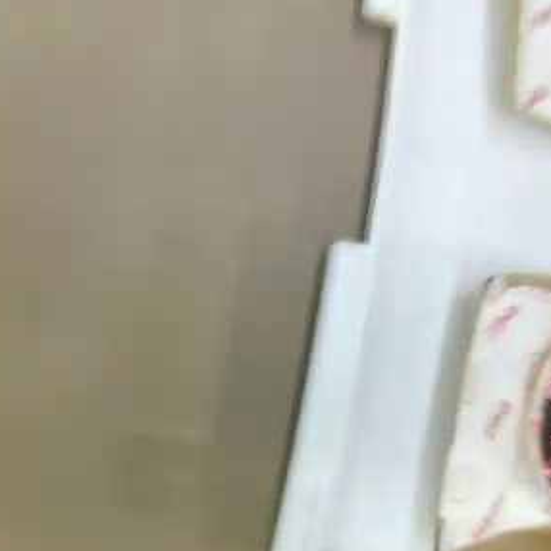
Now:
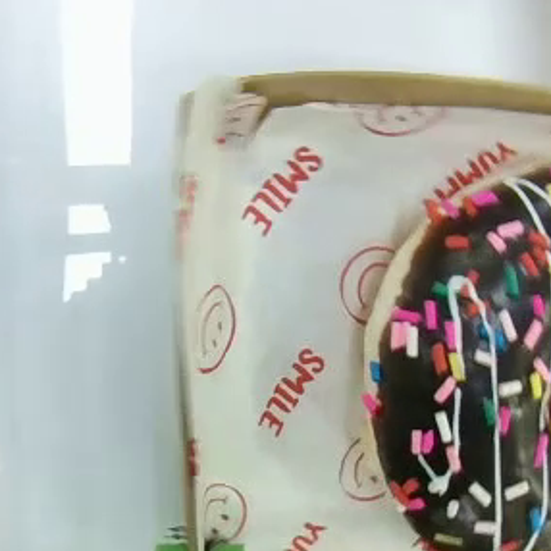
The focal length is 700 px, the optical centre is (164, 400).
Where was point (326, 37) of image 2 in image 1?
[544, 248]
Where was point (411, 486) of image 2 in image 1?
[550, 462]
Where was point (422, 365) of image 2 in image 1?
out of view
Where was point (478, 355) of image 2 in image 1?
out of view
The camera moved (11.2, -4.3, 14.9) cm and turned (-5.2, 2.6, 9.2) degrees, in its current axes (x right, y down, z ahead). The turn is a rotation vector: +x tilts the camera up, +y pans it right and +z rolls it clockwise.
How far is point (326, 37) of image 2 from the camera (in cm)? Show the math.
In image 1: (544, 248)
Lens distortion: too large to triangulate
Estimated depth ≈ 13.4 cm
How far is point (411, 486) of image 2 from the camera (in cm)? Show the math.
In image 1: (550, 462)
Lens distortion: too large to triangulate
Estimated depth ≈ 13.4 cm
